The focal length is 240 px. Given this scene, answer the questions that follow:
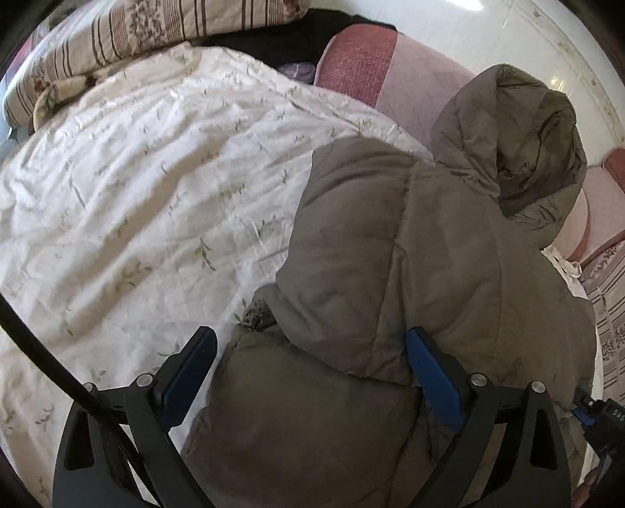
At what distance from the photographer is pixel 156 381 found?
2.51 inches

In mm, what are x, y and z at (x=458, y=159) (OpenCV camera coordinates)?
(182, -127, 238)

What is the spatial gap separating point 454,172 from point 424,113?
0.382 ft

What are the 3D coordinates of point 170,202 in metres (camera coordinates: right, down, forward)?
(-0.108, -0.045, 0.157)

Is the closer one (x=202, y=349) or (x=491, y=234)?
(x=202, y=349)

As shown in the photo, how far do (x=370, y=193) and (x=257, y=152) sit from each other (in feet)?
0.48

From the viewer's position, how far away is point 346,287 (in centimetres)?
10.1

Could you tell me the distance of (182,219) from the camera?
154 mm

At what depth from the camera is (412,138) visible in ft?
1.01

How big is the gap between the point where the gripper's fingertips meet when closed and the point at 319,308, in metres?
0.04

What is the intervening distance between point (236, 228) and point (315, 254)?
0.08m

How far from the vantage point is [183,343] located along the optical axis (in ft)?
0.37

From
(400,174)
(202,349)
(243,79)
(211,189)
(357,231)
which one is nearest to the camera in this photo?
(202,349)

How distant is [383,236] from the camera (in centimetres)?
11.5

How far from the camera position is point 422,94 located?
0.27 m

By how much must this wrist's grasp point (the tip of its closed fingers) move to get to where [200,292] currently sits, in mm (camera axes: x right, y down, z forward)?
(-66, -16, 2)

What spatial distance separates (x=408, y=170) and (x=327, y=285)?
11.4cm

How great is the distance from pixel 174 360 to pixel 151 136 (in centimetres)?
23.9

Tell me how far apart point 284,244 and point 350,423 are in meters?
0.13

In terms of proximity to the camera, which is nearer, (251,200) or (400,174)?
(400,174)

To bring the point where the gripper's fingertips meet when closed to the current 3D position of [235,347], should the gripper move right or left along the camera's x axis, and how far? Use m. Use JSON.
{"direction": "left", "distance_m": 0.036}

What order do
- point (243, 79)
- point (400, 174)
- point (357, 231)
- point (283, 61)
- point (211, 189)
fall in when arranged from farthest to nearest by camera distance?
point (283, 61) > point (243, 79) > point (211, 189) > point (400, 174) > point (357, 231)

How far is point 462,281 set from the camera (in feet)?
0.33

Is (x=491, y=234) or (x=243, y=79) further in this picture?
(x=243, y=79)

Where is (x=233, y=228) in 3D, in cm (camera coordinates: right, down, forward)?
(-5.6, -2.4, 16.6)

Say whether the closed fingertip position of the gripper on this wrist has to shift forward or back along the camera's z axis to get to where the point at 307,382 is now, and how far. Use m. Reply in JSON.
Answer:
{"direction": "back", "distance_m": 0.037}

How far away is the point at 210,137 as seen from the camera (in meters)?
0.21
